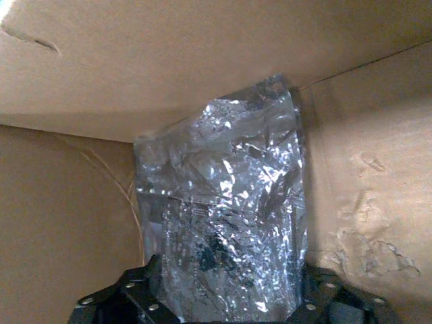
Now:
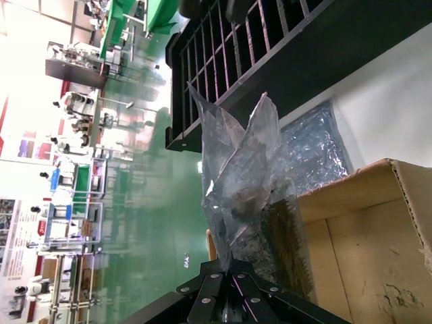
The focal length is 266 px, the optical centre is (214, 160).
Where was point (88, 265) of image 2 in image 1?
out of view
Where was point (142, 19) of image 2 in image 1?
out of view
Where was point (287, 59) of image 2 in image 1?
out of view
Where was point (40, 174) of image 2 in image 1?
out of view
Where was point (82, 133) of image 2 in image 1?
out of view
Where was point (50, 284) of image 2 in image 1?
out of view
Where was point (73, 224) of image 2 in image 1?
out of view
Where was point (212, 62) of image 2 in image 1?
out of view
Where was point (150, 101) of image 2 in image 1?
out of view
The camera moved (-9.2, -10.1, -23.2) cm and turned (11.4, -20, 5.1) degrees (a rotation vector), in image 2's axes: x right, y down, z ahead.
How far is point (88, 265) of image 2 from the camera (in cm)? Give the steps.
Same point in image 1: out of view, so can't triangulate
Estimated depth ≈ 578.9 cm
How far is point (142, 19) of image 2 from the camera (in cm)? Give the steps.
Same point in image 1: out of view, so can't triangulate
Estimated depth ≈ 544.5 cm
